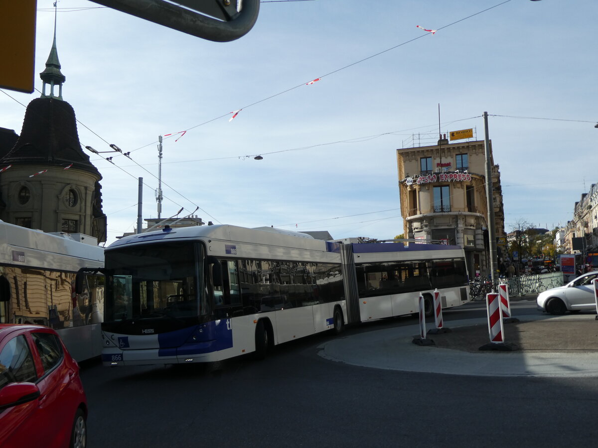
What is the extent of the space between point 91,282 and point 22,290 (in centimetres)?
367

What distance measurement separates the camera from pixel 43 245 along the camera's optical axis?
40.9ft

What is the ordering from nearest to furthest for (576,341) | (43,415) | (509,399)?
(43,415) < (509,399) < (576,341)

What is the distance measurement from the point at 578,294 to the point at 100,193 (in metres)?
42.0

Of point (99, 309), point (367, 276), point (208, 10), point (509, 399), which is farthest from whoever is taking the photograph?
point (367, 276)

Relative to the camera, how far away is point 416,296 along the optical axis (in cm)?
2330

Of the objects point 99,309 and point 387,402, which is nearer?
point 387,402

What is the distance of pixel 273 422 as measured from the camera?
6941 millimetres

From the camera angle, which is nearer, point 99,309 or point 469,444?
point 469,444

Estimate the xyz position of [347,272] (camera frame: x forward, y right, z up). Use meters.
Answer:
(20.39, 1.66, -1.67)

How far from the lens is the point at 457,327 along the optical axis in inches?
701

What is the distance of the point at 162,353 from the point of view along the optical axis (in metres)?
10.9

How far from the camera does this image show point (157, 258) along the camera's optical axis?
11.5 m

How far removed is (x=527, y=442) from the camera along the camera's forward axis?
5539 mm

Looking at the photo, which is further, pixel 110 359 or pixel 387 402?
pixel 110 359

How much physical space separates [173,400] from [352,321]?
38.8 ft

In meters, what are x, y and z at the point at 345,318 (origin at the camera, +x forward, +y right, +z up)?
(19.55, 1.52, -3.12)

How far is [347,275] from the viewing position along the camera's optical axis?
66.9 feet

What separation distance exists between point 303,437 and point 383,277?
628 inches

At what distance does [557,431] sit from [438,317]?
10.3m

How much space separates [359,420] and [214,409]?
2100 mm

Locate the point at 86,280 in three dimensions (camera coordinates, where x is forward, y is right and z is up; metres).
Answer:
(14.62, -5.24, -1.38)

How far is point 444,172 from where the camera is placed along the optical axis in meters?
56.2
